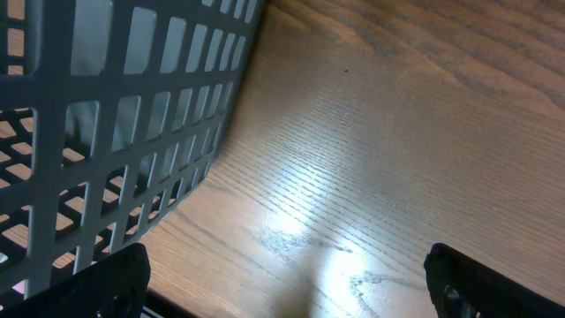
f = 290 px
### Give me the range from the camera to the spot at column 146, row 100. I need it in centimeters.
13.2 centimeters.

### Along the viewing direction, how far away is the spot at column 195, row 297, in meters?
0.375 meters.

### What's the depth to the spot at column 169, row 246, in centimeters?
36.5 centimeters.

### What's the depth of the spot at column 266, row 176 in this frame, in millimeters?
302 millimeters.

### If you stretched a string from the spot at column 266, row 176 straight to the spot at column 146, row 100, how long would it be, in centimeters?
18.1 centimeters.

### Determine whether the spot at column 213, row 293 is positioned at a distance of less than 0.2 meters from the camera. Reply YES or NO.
NO.

